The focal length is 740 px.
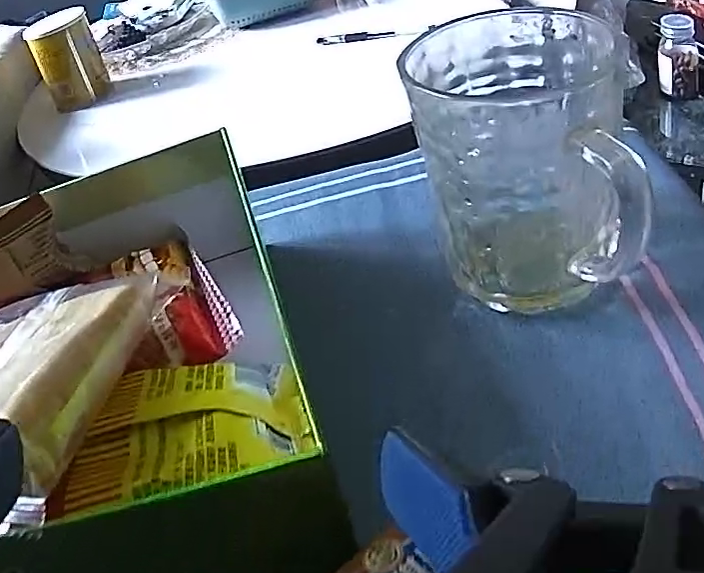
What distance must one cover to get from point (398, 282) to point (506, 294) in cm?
5.5

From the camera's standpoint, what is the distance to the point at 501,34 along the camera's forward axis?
0.289 metres

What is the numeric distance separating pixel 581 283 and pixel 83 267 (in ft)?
0.725

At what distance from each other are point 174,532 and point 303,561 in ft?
0.130

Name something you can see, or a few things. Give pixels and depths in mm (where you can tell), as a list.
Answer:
- clear glass mug [524,163]
- blue cloth [694,393]: 243 mm
- yellow wrapper [185,423]: 227 mm
- pale pack [55,363]: 219 mm
- box [244,234]

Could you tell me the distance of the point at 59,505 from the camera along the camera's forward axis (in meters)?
0.198

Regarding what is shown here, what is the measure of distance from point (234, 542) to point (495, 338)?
141 millimetres

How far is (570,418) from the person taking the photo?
0.249 metres

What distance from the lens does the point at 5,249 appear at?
0.293 m

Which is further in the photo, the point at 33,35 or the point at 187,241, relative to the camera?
the point at 33,35

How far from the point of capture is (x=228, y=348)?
0.946 ft

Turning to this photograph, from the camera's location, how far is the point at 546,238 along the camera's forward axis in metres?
0.266

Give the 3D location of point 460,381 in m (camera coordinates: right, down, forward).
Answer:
(0.041, 0.035, 0.274)

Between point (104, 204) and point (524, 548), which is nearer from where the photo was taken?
point (524, 548)

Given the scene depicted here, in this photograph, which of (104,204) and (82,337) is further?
(104,204)

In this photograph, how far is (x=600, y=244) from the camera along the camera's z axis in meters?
0.270

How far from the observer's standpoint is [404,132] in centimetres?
65.1

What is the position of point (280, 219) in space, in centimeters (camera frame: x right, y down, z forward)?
(-3.7, -3.5, 38.4)
